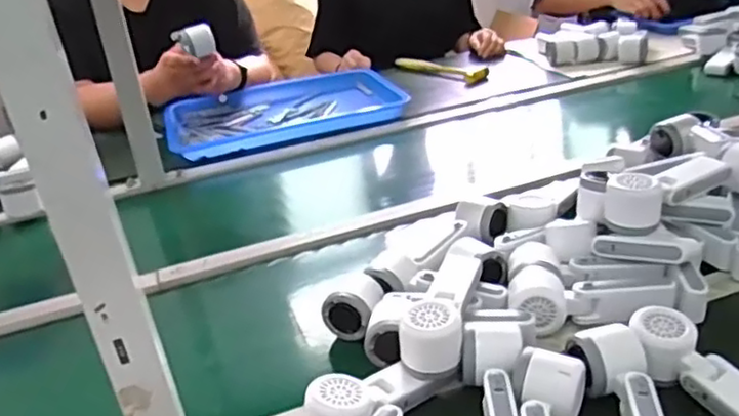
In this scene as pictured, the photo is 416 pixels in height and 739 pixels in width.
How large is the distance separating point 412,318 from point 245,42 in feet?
4.089

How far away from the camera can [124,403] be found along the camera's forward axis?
553 mm

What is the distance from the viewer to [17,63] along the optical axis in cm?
42.6

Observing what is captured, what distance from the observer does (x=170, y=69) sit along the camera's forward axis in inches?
52.63

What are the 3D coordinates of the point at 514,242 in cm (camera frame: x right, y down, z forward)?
(16.9, 4.0, 79.8)

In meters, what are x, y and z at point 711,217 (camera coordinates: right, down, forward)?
(0.388, 0.011, 0.773)

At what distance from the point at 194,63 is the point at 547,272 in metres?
0.847

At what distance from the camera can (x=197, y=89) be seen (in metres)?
1.361

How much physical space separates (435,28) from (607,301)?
139.3 cm

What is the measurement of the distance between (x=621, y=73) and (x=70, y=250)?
1.255 metres

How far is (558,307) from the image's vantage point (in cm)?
69.0

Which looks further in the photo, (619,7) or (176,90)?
(619,7)

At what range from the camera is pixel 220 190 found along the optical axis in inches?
50.76

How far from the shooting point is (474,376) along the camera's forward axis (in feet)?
2.021

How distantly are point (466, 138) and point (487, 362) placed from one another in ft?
4.913

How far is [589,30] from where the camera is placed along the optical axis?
156.5cm

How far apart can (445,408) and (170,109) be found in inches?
40.98

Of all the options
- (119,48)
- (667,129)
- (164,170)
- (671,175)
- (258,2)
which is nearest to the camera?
(671,175)

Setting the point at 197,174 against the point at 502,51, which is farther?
the point at 502,51

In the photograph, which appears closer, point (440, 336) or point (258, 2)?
point (440, 336)

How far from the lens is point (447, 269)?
0.723m

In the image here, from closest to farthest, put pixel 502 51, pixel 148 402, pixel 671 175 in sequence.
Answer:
pixel 148 402 → pixel 671 175 → pixel 502 51

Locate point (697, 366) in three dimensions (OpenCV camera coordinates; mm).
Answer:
(285, 138, 593)
